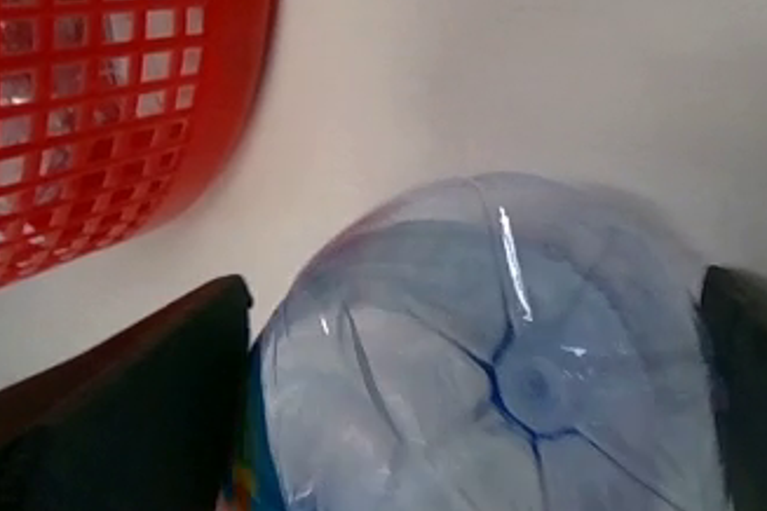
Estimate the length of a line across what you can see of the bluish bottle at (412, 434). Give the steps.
Physical span ~ 6.4 cm
Endpoints: (247, 453), (711, 402)
Span in pixels = sqrt((711 - 247)**2 + (453 - 402)**2) = 467 px
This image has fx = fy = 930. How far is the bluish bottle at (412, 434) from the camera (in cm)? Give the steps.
Distance from the camera = focal length * physical span / span in pixels = 930 * 6.4 / 467 = 12.7 cm
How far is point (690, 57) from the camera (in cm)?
14.7
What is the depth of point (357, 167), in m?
0.20
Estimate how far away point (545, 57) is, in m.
0.17
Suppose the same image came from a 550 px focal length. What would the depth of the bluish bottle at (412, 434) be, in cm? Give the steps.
Distance from the camera = focal length * physical span / span in pixels = 550 * 6.4 / 467 = 7.5 cm
